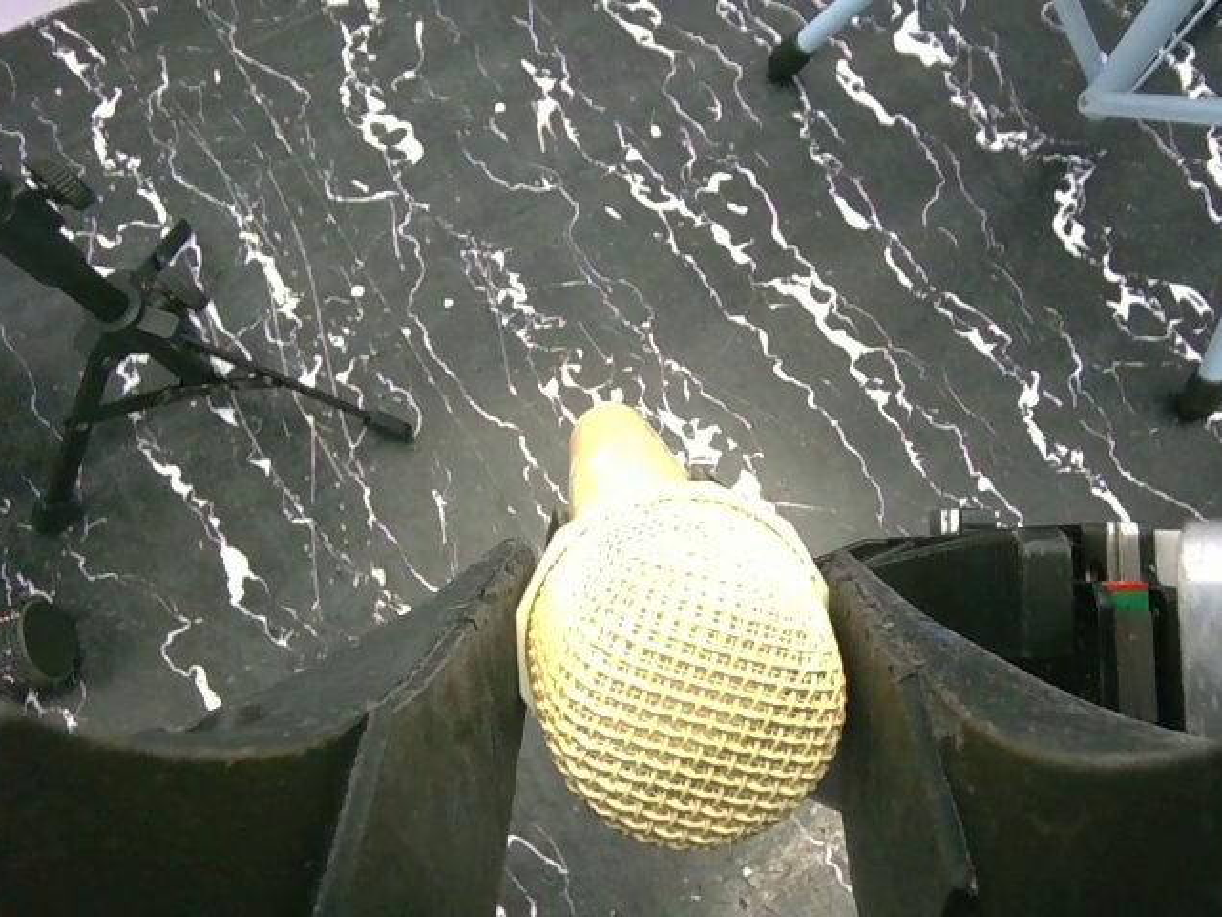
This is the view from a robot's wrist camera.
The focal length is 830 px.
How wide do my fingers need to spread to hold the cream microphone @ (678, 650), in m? 0.048m
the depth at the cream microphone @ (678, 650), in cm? 10.9cm
